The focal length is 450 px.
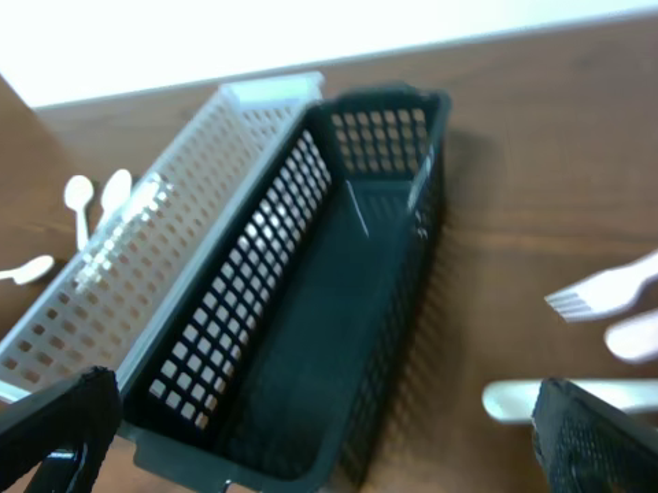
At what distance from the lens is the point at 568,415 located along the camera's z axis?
8.3 cm

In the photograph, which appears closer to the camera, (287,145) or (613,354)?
(613,354)

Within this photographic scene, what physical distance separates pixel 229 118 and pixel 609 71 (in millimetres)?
376

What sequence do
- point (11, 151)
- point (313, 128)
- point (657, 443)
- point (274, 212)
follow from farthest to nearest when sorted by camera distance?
point (11, 151) → point (313, 128) → point (274, 212) → point (657, 443)

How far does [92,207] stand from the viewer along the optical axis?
56.2 cm

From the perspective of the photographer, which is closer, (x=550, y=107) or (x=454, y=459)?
(x=454, y=459)

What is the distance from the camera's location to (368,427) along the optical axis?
9.50 inches

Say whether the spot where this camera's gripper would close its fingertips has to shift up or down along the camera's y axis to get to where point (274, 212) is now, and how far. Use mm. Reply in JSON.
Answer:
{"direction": "up", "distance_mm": 61}

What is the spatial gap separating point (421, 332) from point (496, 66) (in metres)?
0.349

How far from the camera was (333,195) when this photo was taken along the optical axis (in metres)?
0.415

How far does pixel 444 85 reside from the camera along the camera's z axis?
503 millimetres

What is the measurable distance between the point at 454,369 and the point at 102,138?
673mm

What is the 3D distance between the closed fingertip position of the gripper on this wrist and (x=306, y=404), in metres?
0.205

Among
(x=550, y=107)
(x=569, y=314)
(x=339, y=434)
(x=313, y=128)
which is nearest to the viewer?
(x=339, y=434)

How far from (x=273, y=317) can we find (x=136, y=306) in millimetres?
125

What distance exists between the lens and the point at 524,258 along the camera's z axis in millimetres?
315

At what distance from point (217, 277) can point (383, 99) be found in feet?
0.627

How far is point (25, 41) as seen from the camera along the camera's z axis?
818 millimetres

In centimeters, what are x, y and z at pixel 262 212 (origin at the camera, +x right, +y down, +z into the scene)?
(-5.0, -2.5, 33.1)

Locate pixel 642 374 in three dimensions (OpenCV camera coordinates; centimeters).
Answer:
(17.0, 6.9, 24.1)

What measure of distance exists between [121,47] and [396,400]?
75.4 cm

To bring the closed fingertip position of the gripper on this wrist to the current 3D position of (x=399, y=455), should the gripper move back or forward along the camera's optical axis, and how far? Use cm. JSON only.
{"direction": "forward", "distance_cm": 15.6}

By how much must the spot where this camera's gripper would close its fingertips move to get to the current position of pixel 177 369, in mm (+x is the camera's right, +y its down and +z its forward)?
(-87, 37, 163)

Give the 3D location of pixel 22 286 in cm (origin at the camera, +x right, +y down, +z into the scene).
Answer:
(-34.3, 4.5, 48.9)

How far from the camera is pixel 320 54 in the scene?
629mm

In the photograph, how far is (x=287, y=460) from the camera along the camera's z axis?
26.7cm

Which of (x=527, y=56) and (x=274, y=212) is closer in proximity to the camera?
(x=274, y=212)
